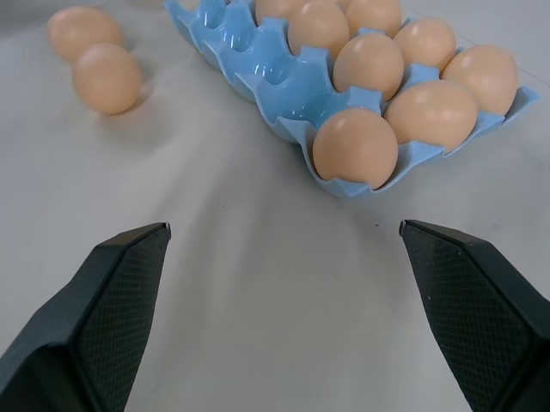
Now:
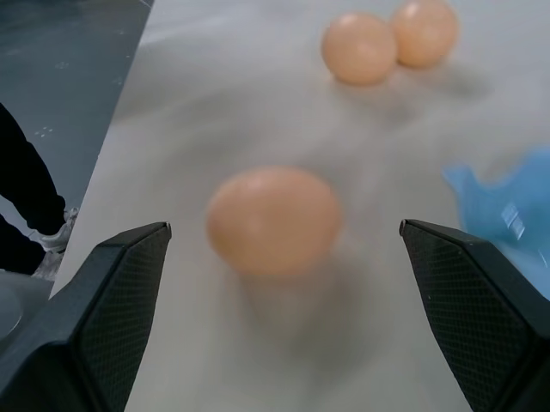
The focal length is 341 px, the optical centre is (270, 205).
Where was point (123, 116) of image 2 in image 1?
out of view
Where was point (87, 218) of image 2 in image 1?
out of view
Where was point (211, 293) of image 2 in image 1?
[64, 97]
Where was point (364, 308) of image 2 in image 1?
[143, 86]
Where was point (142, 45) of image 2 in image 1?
out of view
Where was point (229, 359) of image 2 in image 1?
[78, 113]
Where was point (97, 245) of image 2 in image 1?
on the gripper
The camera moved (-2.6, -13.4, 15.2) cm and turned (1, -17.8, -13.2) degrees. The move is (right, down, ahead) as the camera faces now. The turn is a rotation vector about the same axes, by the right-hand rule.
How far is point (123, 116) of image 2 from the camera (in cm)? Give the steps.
In image 1: out of view, so can't triangulate
Depth by eye ≈ 22.2 cm
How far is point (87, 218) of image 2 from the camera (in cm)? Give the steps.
In image 1: out of view, so can't triangulate
Depth by eye ≈ 17.3 cm
